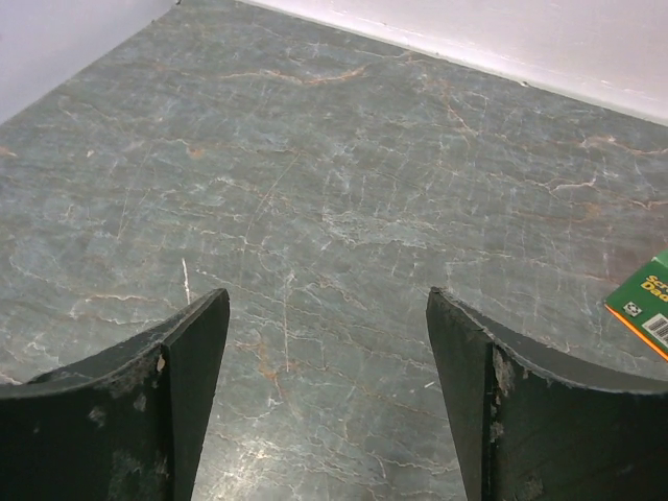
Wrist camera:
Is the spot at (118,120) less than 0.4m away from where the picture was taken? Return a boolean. false
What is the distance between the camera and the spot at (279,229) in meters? 0.371m
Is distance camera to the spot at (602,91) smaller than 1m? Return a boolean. true
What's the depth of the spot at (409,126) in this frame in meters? 0.425m
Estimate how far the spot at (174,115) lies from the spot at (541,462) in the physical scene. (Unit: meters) 0.497m
